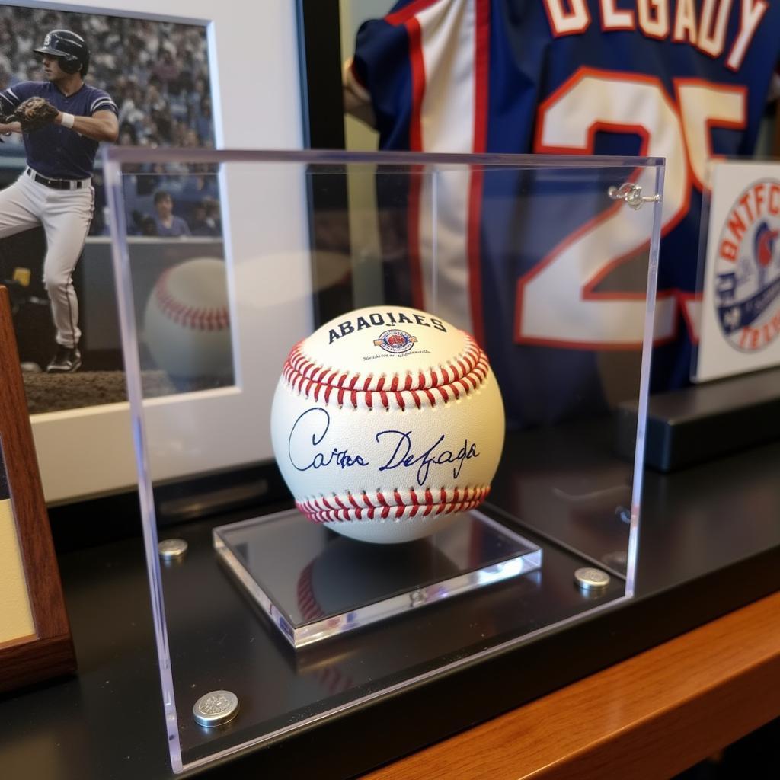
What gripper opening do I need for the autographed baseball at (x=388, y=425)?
About 7.0 cm
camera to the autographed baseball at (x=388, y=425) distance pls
About 31.3 cm
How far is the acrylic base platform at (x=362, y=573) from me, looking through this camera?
About 34.6 cm
